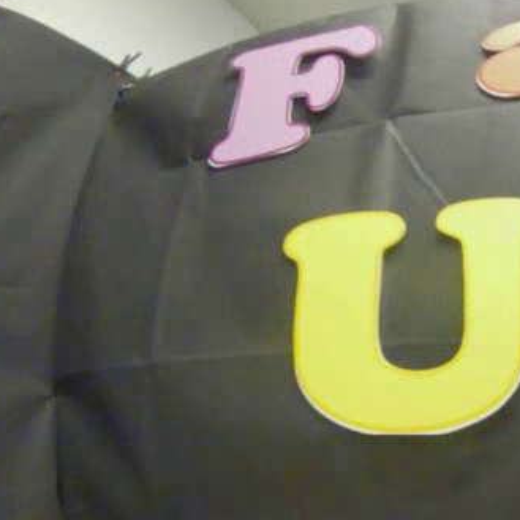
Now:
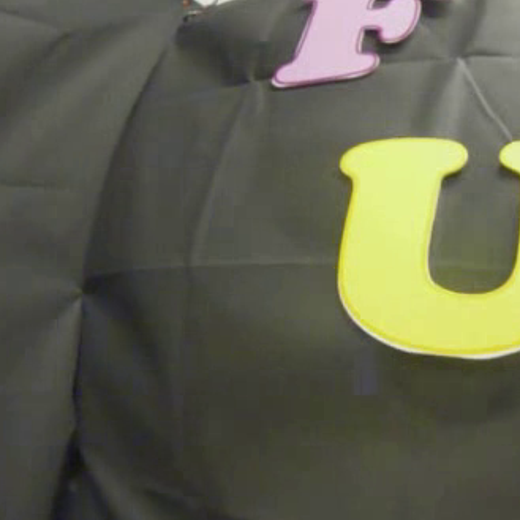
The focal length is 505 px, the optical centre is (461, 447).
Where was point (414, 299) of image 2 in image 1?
[371, 381]
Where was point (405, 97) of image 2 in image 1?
[339, 168]
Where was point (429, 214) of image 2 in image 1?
[374, 292]
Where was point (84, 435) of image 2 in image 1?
out of view
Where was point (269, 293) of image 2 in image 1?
[231, 383]
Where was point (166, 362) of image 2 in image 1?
[143, 456]
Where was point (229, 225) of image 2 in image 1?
[185, 316]
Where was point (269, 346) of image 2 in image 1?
[238, 436]
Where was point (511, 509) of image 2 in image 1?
out of view
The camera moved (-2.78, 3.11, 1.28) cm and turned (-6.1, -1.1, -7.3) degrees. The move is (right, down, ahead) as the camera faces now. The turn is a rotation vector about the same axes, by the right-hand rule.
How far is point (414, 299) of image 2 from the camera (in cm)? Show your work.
In image 1: (371, 381)
Lens distortion: too large to triangulate
Depth ~ 61.4 cm
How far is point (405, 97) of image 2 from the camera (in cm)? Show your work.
In image 1: (339, 168)
Lens distortion: too large to triangulate
Depth ~ 58.3 cm
